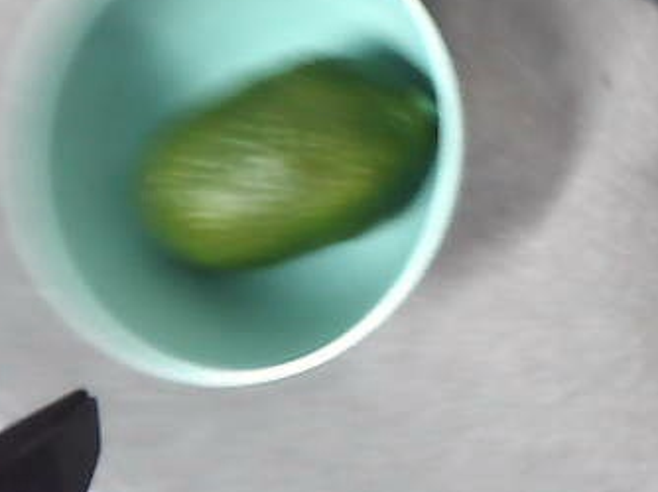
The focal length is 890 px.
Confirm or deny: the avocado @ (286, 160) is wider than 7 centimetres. no
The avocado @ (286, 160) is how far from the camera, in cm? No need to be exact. Depth: 23 centimetres.
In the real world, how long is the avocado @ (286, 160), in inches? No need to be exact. 3 inches end to end.
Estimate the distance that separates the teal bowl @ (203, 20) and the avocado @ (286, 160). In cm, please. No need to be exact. roughly 6 centimetres
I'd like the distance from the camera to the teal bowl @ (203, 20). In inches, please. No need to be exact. 10 inches from the camera.
